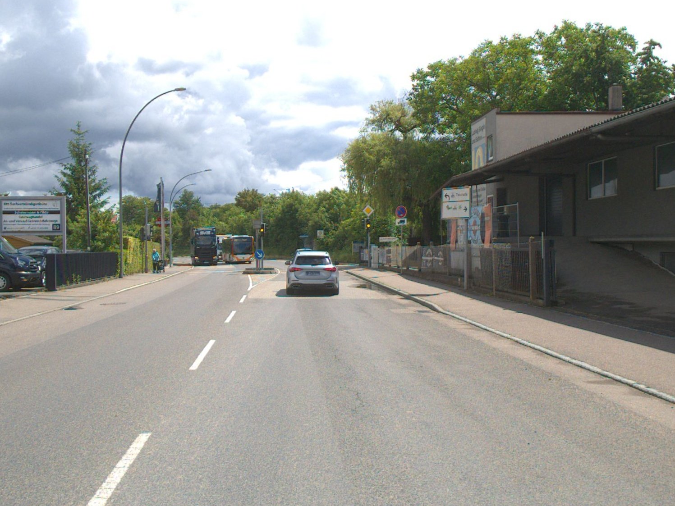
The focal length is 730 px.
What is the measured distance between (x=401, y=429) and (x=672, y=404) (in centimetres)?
314

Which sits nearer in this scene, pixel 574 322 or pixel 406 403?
pixel 406 403

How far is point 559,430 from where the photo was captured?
21.2 ft

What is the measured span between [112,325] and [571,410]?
35.9 ft

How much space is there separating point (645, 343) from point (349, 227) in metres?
67.7

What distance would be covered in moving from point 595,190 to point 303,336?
17.3 m

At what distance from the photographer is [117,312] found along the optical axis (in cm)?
1926

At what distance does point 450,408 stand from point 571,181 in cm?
2367

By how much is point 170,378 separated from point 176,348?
2.81m

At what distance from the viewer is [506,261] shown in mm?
20772

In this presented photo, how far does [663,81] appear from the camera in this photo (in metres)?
44.0

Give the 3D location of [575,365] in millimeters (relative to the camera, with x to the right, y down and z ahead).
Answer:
(3296, 1486, 10235)

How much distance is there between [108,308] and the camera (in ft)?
69.4

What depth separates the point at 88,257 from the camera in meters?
32.2

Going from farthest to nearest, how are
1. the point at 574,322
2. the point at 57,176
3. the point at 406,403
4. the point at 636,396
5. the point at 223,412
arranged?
1. the point at 57,176
2. the point at 574,322
3. the point at 636,396
4. the point at 406,403
5. the point at 223,412

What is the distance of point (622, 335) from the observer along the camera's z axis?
12.5 meters

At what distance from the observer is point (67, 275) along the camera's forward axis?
2878 cm

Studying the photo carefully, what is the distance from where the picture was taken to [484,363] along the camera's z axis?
1038 centimetres

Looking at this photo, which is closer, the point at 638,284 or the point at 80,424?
the point at 80,424

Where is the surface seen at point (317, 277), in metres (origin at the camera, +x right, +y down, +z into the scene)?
(-0.66, 0.76, 23.71)

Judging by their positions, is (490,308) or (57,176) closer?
(490,308)

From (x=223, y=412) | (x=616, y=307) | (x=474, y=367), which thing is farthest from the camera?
(x=616, y=307)

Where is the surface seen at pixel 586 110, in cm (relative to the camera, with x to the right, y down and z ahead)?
(1581, -867, 4686)
